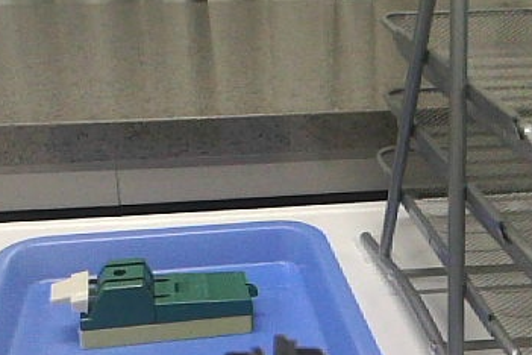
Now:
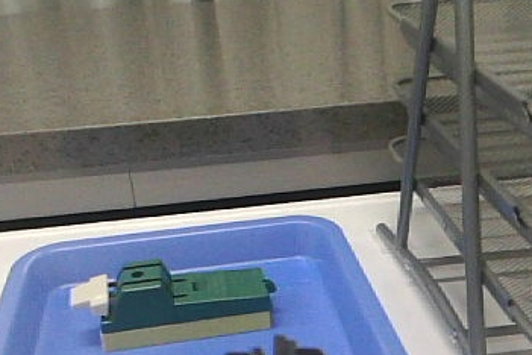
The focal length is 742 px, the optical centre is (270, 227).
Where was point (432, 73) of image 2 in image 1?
[424, 85]
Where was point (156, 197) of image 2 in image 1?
[142, 196]
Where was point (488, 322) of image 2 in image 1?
[467, 335]
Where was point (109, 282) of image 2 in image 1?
[91, 279]
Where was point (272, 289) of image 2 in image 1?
[254, 292]
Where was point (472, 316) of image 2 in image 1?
[452, 328]
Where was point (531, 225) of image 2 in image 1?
[515, 241]
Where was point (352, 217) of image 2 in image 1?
[337, 225]
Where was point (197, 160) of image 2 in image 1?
[185, 160]
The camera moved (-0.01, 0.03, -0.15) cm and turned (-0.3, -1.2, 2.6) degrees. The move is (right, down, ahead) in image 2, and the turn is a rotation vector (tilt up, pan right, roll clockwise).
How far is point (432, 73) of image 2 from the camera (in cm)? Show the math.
Match in image 1: (424, 85)
Lens distortion: small
Corrected for the turn = (424, 85) rotated by (0.3, 1.2, -2.6) degrees = (434, 73)
Disparity in x = 434 - 432 = 2 px, too small to triangulate
Depth ~ 58.2 cm
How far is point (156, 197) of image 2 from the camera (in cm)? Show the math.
Match in image 1: (142, 196)
Lens distortion: small
Corrected for the turn = (142, 196) rotated by (0.3, 1.2, -2.6) degrees = (157, 198)
Disparity in x = 157 - 156 = 1 px, too small to triangulate
Depth ~ 72.2 cm
